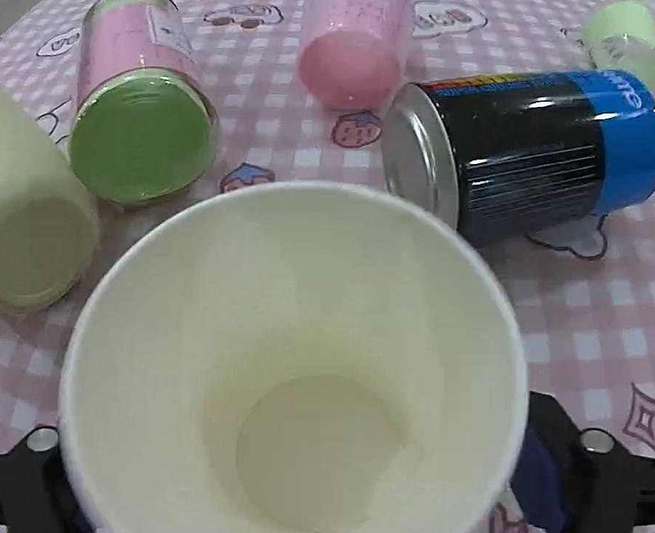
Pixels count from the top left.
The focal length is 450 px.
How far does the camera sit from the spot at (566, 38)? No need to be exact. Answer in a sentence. The camera sees the spot at (566, 38) at a depth of 30 cm.
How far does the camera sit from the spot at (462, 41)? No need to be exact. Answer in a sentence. The camera sees the spot at (462, 41) at a depth of 29 cm.
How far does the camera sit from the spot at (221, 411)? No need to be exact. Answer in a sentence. The camera sees the spot at (221, 411) at a depth of 10 cm.
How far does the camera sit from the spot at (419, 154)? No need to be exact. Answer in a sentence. The camera sees the spot at (419, 154) at a depth of 14 cm.
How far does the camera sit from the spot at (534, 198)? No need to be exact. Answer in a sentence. The camera sees the spot at (534, 198) at a depth of 14 cm.
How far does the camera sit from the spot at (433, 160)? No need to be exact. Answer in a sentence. The camera sees the spot at (433, 160) at a depth of 14 cm.
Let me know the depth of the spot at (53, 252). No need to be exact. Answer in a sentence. From the lens, the spot at (53, 252) is about 15 cm away.
